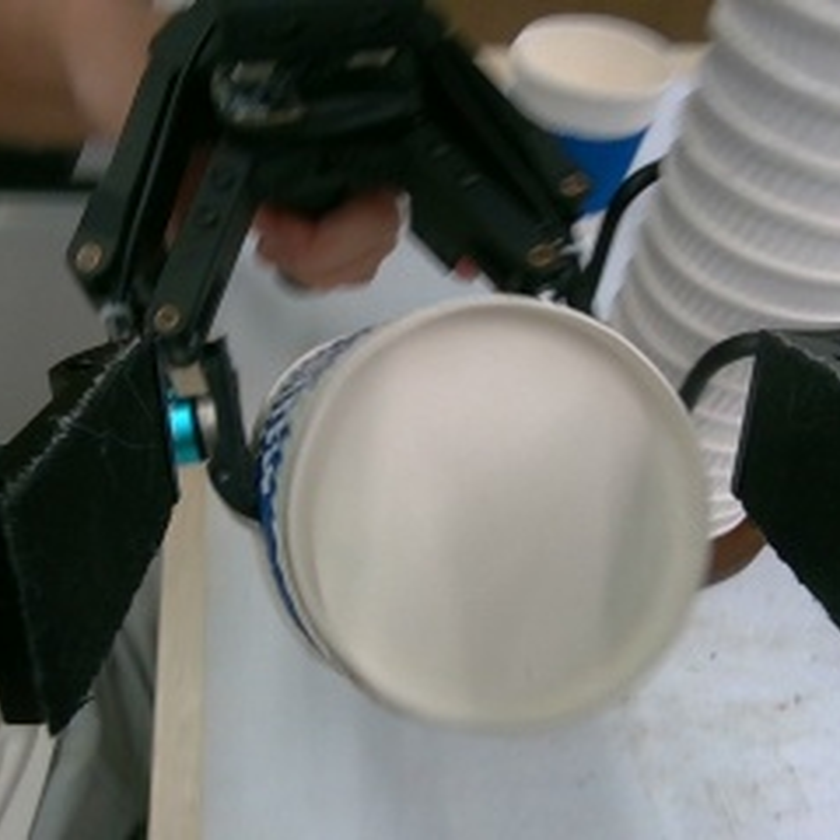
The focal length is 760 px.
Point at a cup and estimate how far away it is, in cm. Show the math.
Position in the image: (589, 61)
Opposite edges: (511, 72), (641, 132)
Apparent size = √((641 - 511)² + (132 - 72)²) = 143 px
Physical size ≈ 7.0 cm
Depth = focal length · physical size / apparent size = 760 · 7.0 / 143 = 37.2 cm
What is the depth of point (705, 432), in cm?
24.3
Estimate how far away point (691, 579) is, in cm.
12.4
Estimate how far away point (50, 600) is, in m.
0.074
